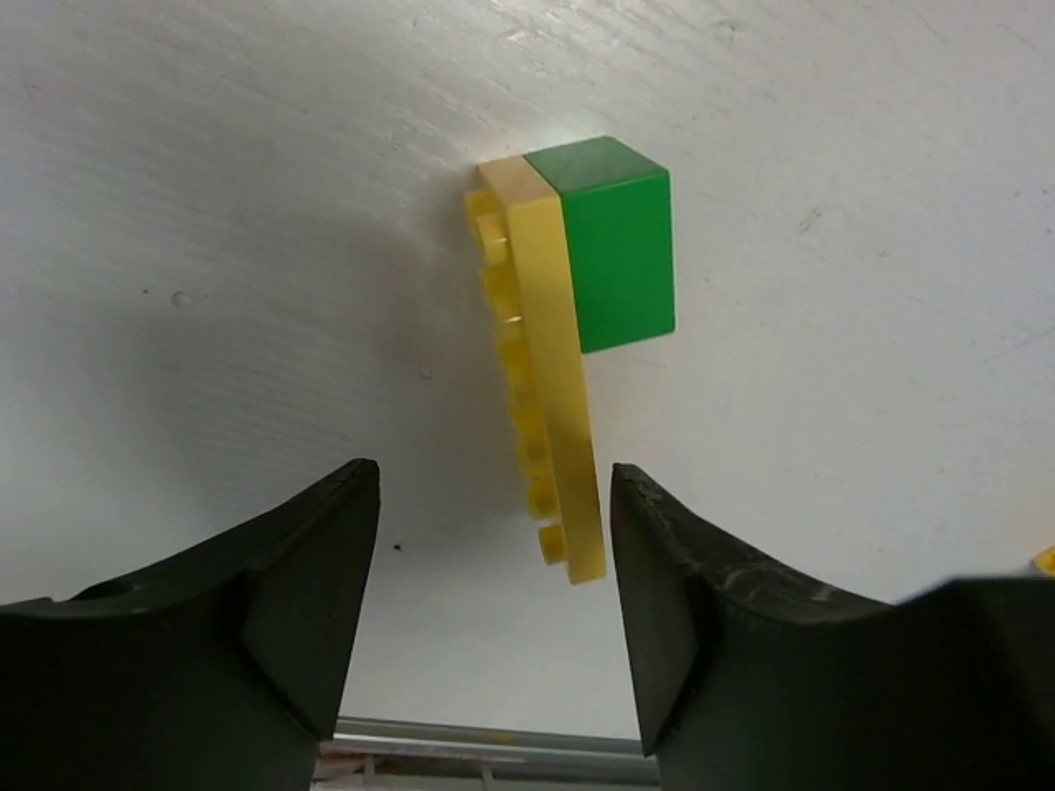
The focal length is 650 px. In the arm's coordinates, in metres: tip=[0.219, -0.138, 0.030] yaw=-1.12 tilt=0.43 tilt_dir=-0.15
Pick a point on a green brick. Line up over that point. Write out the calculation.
Green brick: at (618, 248)
Going straight down, the gripper lands at: (474, 427)
Offset right in the picture ≈ 0.022 m
Offset up in the picture ≈ 0.055 m
Picture right, in the arm's axes = (cos(yaw), sin(yaw)) = (cos(-1.12), sin(-1.12)) = (0.436, -0.900)
Picture up, in the arm's axes = (-sin(yaw), cos(yaw)) = (0.900, 0.436)
Move = offset right × picture right + offset up × picture up = 0.022 × (0.436, -0.900) + 0.055 × (0.900, 0.436) = (0.059, 0.004) m
Goal = tip + move = (0.219, -0.138) + (0.059, 0.004) = (0.278, -0.134) m
Length of the move = √(0.059² + 0.004²) = 0.059 m
Lined up before the move (within 0.02 m)? 0.059 ≥ 0.02, so no
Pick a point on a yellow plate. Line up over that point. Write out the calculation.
Yellow plate: at (553, 429)
Going straight down, the gripper lands at: (474, 427)
Offset right in the picture ≈ 0.011 m
Offset up in the picture ≈ 0.018 m
Picture right, in the arm's axes = (cos(yaw), sin(yaw)) = (cos(-1.12), sin(-1.12)) = (0.436, -0.900)
Picture up, in the arm's axes = (-sin(yaw), cos(yaw)) = (0.900, 0.436)
Move = offset right × picture right + offset up × picture up = 0.011 × (0.436, -0.900) + 0.018 × (0.900, 0.436) = (0.021, -0.002) m
Goal = tip + move = (0.219, -0.138) + (0.021, -0.002) = (0.240, -0.140) m
Length of the move = √(0.021² + (-0.002)²) = 0.021 m
Lined up before the move (within 0.02 m)? 0.021 ≥ 0.02, so no
